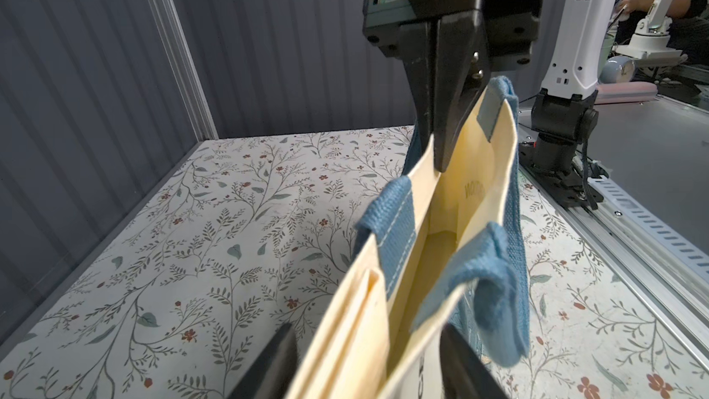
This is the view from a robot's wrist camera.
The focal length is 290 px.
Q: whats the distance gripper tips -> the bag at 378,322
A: 1.4 centimetres.
